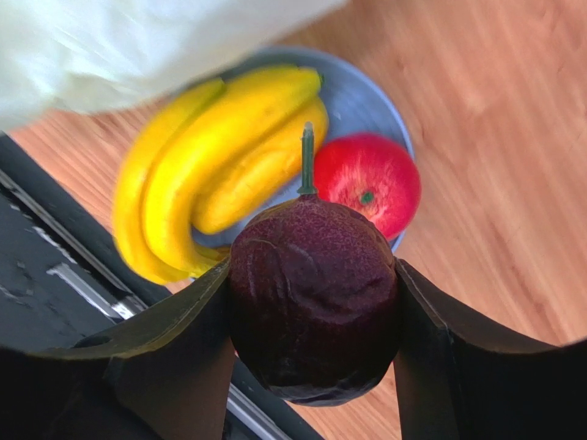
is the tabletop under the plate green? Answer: No, it's brown wood.
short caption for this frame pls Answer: Gripper holding a purple fruit over a plate
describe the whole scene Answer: A black gripper holds a dark purple, round fruit with a green stem above a wooden surface. Behind it is a grey-blue plate with yellow bananas and a red round fruit. Something white and blurry covers the top left, and a dark object with metallic strips is at the lower left.
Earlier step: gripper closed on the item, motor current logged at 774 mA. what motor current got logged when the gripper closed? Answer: The logged motor current was 774 mA.
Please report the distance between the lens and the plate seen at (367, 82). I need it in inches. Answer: 10.5 in
